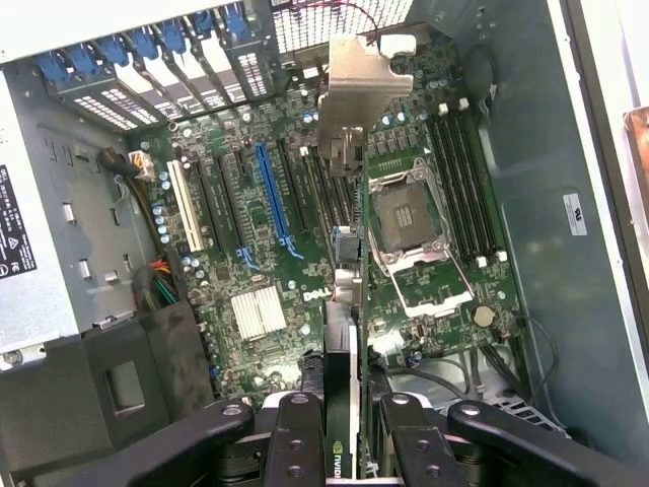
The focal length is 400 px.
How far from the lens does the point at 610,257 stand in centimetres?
24.1

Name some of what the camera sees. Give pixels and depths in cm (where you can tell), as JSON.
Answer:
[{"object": "blue slot latches", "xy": [151, 46], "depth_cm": 25.7}, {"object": "gpu", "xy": [340, 366], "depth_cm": 13.1}, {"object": "bracket", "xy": [357, 86]}, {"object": "CPU socket", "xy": [410, 218], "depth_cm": 38.4}, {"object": "motherboard", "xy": [243, 253], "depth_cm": 36.9}]

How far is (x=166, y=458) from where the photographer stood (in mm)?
79

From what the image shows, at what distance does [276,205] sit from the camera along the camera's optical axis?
37.5 centimetres

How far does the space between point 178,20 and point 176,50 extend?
0.018 m

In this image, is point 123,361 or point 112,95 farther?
point 112,95

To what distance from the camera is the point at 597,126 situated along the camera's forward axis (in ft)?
0.780

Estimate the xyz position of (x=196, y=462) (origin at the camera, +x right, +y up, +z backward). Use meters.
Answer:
(-0.028, -0.047, -0.087)

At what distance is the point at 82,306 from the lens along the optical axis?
0.247 meters

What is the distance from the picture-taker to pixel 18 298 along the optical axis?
0.234 m

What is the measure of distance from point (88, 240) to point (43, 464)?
0.140 meters

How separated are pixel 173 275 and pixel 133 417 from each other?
0.137 metres

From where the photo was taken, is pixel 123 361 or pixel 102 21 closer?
pixel 102 21

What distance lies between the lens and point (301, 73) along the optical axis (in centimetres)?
37.0

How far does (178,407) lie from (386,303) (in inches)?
7.98

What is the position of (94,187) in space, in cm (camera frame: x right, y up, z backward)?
(-17.4, 4.6, -30.2)

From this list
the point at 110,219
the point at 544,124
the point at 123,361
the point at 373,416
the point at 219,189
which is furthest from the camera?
the point at 219,189

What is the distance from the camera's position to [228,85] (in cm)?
33.3
